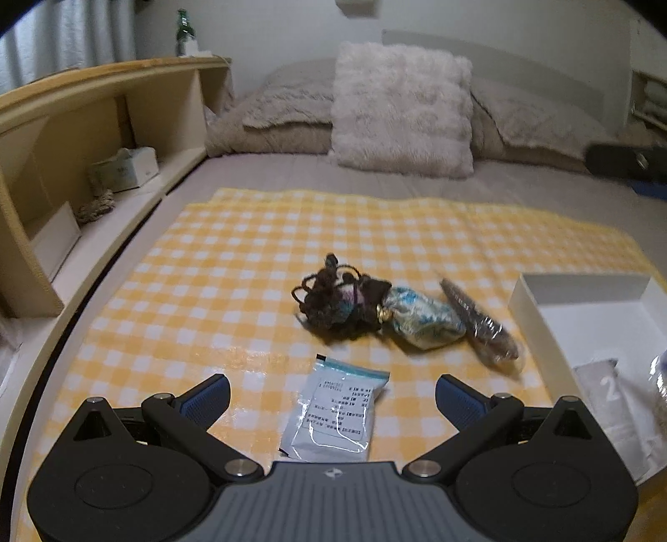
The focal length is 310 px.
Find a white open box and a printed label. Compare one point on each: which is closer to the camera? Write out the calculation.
White open box: at (582, 288), depth ≈ 32.5 cm
Printed label: at (335, 413), depth ≈ 23.1 cm
Depths: 23.1 < 32.5
Answer: printed label
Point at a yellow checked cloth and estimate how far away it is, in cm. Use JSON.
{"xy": [234, 267], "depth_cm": 38.8}
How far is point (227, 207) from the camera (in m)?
0.509
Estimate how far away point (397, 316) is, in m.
0.291
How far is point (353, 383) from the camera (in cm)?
24.9
